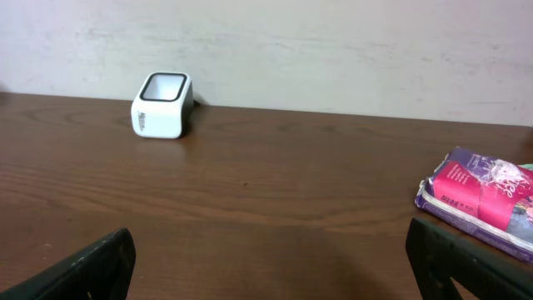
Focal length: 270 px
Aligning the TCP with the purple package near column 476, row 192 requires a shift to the right.
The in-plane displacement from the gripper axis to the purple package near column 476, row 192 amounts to 0.243 m right and 0.102 m down.
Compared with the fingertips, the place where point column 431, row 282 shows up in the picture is lower.
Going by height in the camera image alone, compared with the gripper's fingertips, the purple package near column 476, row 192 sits higher.
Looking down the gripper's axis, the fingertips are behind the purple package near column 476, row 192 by 0.189 m.
